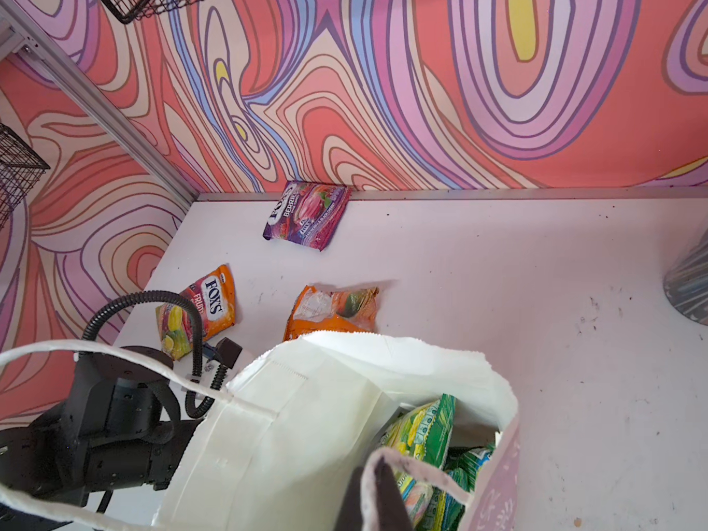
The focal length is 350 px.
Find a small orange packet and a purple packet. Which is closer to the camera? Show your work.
Small orange packet: pixel (339, 311), depth ≈ 48.7 cm
Purple packet: pixel (305, 218), depth ≈ 62.7 cm
Depths: 48.7 < 62.7
Closer to the camera: small orange packet
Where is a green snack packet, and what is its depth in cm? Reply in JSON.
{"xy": [419, 434], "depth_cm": 21.5}
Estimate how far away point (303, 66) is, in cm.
50.6
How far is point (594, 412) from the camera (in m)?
0.373
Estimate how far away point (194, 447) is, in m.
0.213
